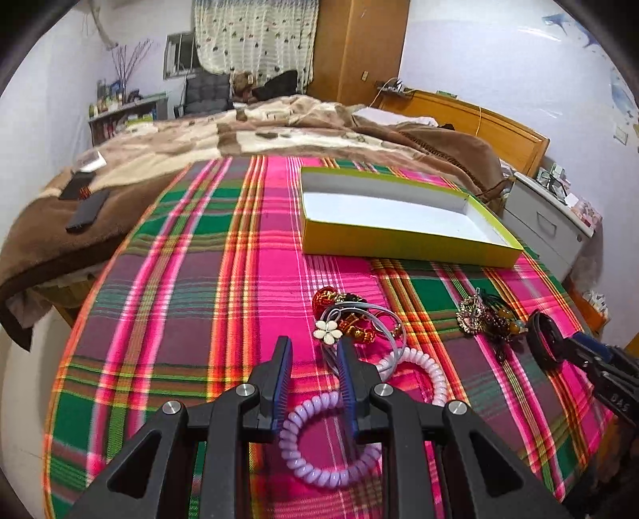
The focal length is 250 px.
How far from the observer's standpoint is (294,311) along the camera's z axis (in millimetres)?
167

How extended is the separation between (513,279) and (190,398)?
1.143 feet

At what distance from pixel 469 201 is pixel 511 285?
0.176 metres

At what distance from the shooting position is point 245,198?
0.920 feet

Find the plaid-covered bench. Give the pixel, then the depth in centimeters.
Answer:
[223, 280], 17.9 centimeters

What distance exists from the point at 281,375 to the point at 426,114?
1935mm

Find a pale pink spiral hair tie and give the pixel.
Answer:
(419, 375)

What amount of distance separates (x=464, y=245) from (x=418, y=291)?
0.082m

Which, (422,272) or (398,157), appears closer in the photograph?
(422,272)

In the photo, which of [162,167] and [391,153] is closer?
[162,167]

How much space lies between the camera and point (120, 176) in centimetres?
44.1

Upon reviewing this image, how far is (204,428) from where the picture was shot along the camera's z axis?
0.062 m

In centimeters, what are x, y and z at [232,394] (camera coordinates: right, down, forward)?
(-2.8, 3.9, 7.3)

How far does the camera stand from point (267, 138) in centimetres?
70.4

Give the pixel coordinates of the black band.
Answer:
(539, 339)

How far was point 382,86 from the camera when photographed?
1.542 m

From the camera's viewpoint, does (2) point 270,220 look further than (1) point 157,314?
Yes

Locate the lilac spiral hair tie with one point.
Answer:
(320,442)

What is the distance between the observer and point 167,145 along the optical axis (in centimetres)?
61.3

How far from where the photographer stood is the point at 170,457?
44 millimetres

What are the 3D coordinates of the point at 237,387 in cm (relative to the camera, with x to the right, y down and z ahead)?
(-2.8, 3.8, 7.7)
